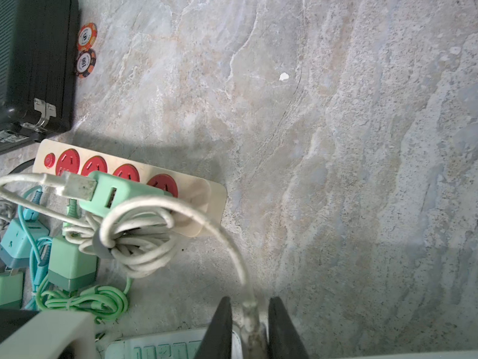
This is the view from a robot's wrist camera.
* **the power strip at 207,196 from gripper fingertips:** 0.095 m
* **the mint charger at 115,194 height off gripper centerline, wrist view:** 0.022 m up
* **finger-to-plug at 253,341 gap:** 0.018 m
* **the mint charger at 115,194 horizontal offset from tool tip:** 0.088 m left
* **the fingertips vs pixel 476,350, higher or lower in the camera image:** higher
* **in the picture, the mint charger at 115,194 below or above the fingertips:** above
